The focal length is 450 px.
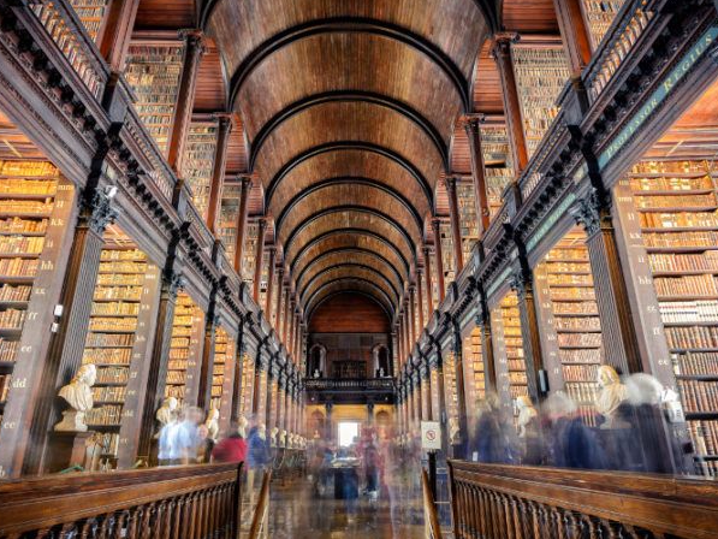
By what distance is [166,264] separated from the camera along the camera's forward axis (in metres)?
6.85

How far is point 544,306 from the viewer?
6.54 metres

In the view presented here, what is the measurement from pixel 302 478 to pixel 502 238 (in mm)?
11755

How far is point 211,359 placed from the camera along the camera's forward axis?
8246mm

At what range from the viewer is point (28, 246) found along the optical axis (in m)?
5.16

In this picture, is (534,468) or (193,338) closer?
(534,468)

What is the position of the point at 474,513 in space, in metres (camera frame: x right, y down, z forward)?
(0.91, 1.92, 3.52)

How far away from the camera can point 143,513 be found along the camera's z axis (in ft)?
7.49

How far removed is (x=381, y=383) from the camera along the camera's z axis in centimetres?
2280

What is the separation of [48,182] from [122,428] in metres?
3.20

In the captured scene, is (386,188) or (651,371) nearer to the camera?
(651,371)

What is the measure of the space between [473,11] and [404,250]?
1190 centimetres

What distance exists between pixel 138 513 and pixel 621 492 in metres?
2.19

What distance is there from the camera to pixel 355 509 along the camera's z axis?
744 cm

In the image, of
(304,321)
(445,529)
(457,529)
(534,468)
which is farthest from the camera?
(304,321)

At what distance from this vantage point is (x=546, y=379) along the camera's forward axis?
6.07 m

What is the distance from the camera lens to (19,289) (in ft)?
16.4

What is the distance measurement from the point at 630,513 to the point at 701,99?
413 cm

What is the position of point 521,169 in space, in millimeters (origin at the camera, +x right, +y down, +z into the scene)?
(2514, -1550, 7046)

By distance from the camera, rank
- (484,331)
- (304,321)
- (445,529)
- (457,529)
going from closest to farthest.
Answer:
(457,529) → (445,529) → (484,331) → (304,321)

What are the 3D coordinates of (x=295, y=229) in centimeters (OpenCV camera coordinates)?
(-262, -164, 1861)

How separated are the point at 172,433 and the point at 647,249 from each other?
640 centimetres

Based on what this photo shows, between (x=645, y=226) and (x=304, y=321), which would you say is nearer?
(x=645, y=226)
